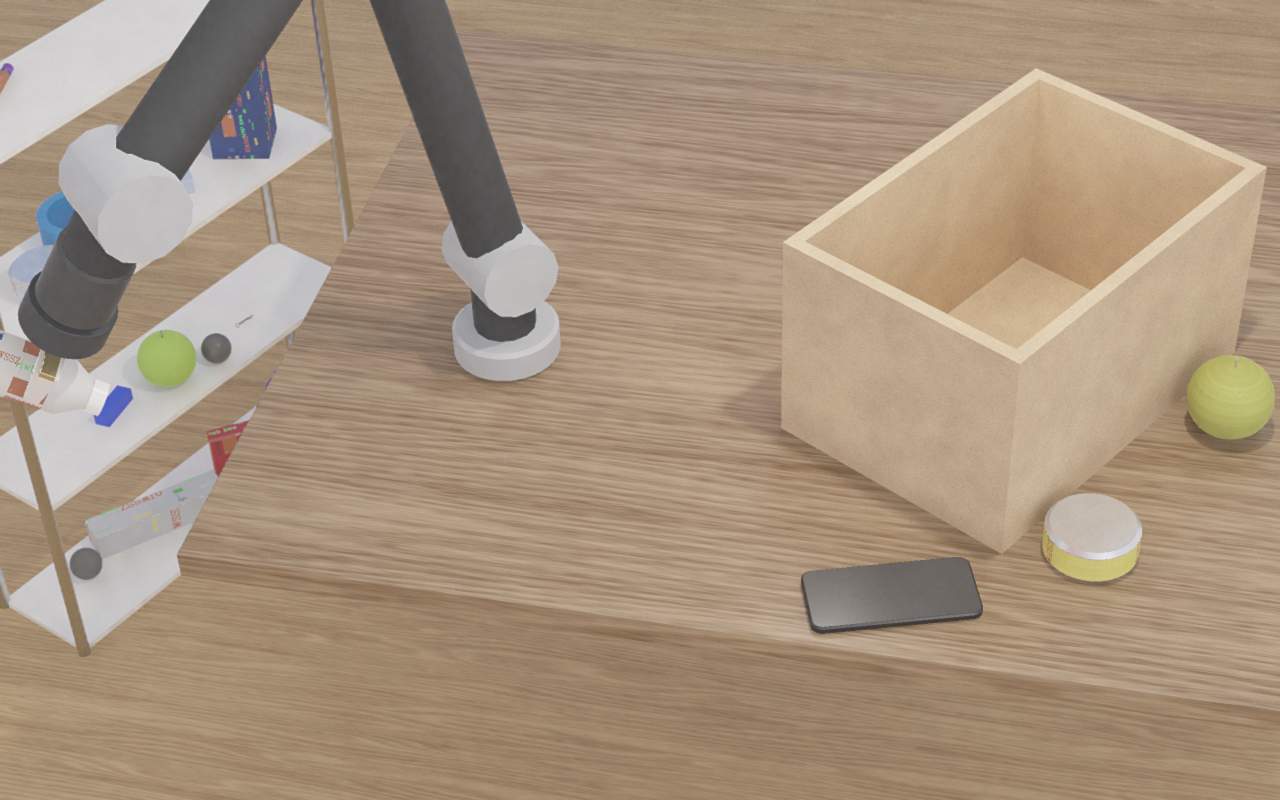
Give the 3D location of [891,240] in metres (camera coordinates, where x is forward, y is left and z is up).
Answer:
(2.179, -0.237, 0.150)

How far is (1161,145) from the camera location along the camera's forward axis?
7.175 ft

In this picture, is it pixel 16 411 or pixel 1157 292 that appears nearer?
pixel 1157 292

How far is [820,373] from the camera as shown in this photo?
2.12m

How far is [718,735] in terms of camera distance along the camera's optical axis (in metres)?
2.82

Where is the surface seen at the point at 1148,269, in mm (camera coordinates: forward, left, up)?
(2033, -448, 115)

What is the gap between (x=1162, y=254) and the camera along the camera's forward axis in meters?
2.04

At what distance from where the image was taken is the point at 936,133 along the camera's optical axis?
8.462ft

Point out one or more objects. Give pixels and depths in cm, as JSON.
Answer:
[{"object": "bottle", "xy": [62, 394], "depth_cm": 200.5}, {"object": "phone", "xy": [891, 595], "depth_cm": 201.9}]

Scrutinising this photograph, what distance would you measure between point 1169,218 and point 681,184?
553mm

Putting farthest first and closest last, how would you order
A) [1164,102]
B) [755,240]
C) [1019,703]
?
1. [1019,703]
2. [1164,102]
3. [755,240]

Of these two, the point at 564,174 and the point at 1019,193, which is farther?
the point at 564,174

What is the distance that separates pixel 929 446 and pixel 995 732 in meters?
0.85

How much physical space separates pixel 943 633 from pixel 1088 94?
1.891ft

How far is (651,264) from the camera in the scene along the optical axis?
2411 mm

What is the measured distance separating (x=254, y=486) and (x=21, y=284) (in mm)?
670

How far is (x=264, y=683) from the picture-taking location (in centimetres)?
290.6

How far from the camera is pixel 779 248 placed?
242.5cm
